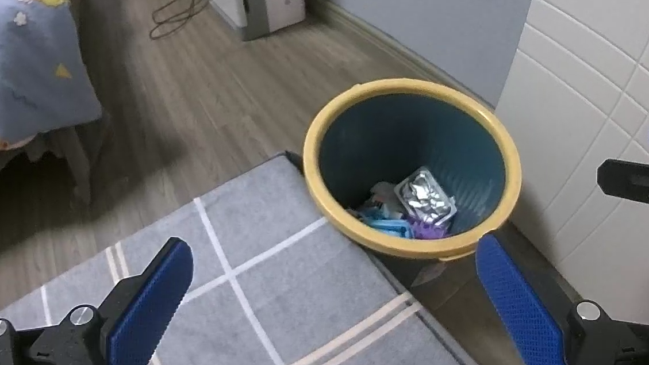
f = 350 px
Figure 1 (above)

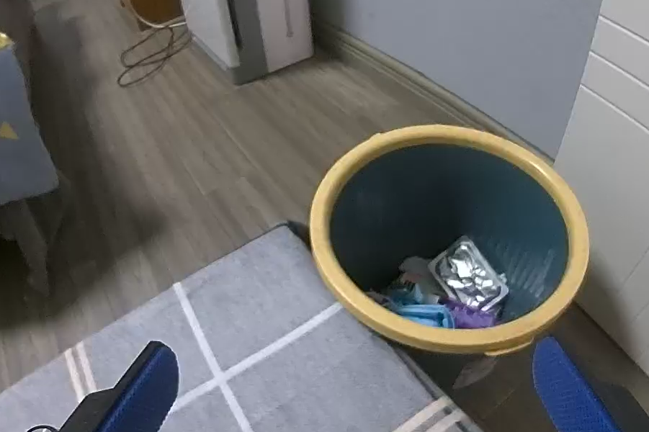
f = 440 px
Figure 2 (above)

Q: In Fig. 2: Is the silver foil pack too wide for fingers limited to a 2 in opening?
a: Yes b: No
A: a
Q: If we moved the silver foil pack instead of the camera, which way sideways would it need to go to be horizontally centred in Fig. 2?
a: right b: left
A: b
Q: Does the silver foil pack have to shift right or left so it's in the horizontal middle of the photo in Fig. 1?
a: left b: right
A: a
